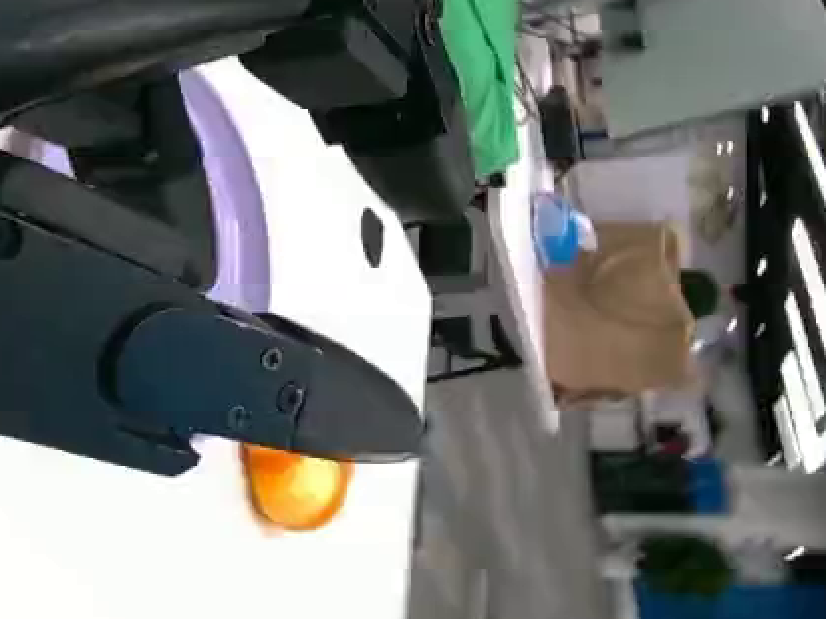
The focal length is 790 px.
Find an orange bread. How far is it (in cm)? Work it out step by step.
Pixel: (290, 487)
Opposite edges: (245, 484), (347, 501)
Span in the image = √((347 - 245)² + (501 - 484)²) = 103 px
Real span ≈ 6.4 cm
Distance from the camera = focal length × real span / span in the image = 790 × 6.4 / 103 = 49.1 cm
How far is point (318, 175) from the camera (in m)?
0.632
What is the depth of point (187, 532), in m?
0.399
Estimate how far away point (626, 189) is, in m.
5.564
